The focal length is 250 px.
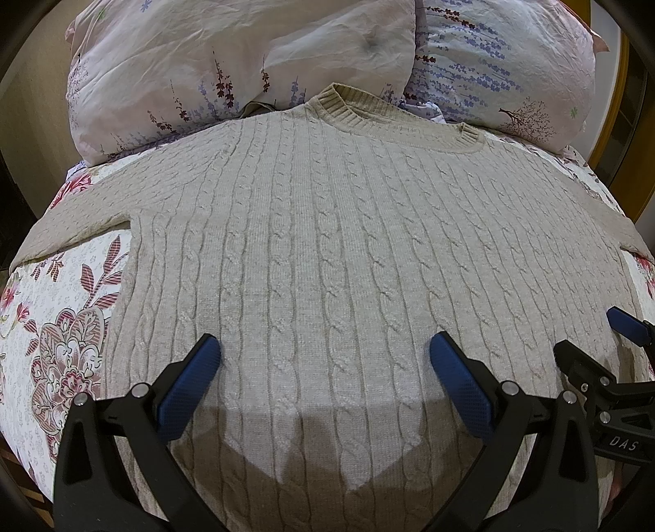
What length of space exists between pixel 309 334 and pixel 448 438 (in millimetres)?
81

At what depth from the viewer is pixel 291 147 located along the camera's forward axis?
0.189 metres

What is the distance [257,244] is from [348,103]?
0.668 feet

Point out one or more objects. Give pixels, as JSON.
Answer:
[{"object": "beige cable-knit sweater", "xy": [328, 229]}, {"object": "floral bedsheet", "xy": [62, 311]}]

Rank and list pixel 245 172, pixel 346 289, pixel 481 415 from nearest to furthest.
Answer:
1. pixel 481 415
2. pixel 346 289
3. pixel 245 172

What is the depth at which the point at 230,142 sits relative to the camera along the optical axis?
7.43 inches

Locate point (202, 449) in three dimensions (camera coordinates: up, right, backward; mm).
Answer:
(-77, -52, -77)

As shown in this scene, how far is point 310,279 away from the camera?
12.5 centimetres

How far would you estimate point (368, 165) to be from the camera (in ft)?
0.606

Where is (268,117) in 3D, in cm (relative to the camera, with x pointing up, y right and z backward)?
(15.5, -5.8, -21.8)

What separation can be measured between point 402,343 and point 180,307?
110mm

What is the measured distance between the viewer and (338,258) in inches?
5.22

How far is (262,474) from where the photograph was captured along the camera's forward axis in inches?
2.91

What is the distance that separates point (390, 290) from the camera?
0.124m

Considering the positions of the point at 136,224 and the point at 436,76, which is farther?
the point at 436,76

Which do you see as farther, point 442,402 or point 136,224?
point 136,224

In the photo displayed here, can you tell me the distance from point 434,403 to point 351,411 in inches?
1.48

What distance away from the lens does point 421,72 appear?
0.234 m
